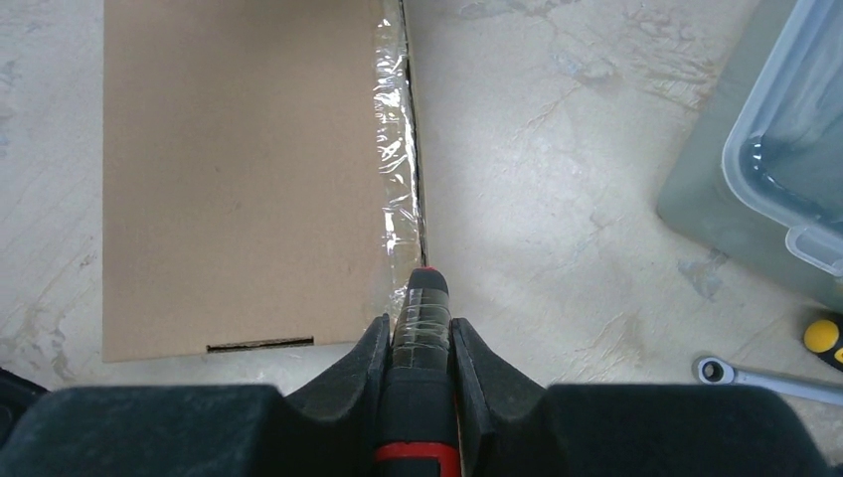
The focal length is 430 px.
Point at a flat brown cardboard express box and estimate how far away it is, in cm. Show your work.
Position in the image: (239, 169)
Opposite edges: (102, 180), (420, 180)
Size in pixels = 420 - 102 = 318 px
Real size ≈ 18.8 cm
Depth = focal length × real size / size in pixels = 430 × 18.8 / 318 = 25.4 cm
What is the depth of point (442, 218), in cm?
30.1
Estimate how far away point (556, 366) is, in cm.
28.6
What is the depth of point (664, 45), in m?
0.306
